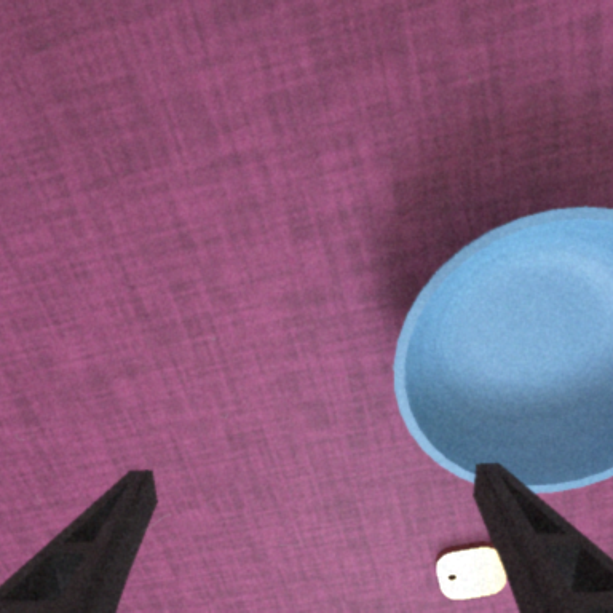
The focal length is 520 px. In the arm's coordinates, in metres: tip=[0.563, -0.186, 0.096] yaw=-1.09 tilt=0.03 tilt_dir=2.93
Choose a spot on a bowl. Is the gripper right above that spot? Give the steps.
Bowl: at (559, 348)
Going straight down, the gripper lands at: (317, 358)
Offset right in the picture ≈ 0.078 m
Offset up in the picture ≈ 0.004 m
Picture right, in the arm's axes = (cos(yaw), sin(yaw)) = (cos(-1.09), sin(-1.09)) = (0.462, -0.887)
Picture up, in the arm's axes = (-sin(yaw), cos(yaw)) = (0.887, 0.462)
Move = offset right * picture right + offset up * picture up = 0.078 * (0.462, -0.887) + 0.004 * (0.887, 0.462) = (0.040, -0.067) m
New position = tip + move = (0.563, -0.186) + (0.040, -0.067) = (0.603, -0.253) m
Distance to move = sqrt(0.040^2 + (-0.067)^2) = 0.078 m
Lined up (within 0.02 m)? 0.078 >= 0.02, so no
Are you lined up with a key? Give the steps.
Key: at (470, 570)
Going straight down, the gripper lands at: (317, 358)
Offset right in the picture ≈ 0.058 m
Offset up in the picture ≈ -0.092 m
Picture right, in the arm's axes = (cos(yaw), sin(yaw)) = (cos(-1.09), sin(-1.09)) = (0.462, -0.887)
Picture up, in the arm's axes = (-sin(yaw), cos(yaw)) = (0.887, 0.462)
Move = offset right * picture right + offset up * picture up = 0.058 * (0.462, -0.887) + (-0.092) * (0.887, 0.462) = (-0.055, -0.094) m
New position = tip + move = (0.563, -0.186) + (-0.055, -0.094) = (0.508, -0.280) m
Distance to move = sqrt((-0.055)^2 + (-0.094)^2) = 0.109 m
Lined up (within 0.02 m)? 0.109 >= 0.02, so no
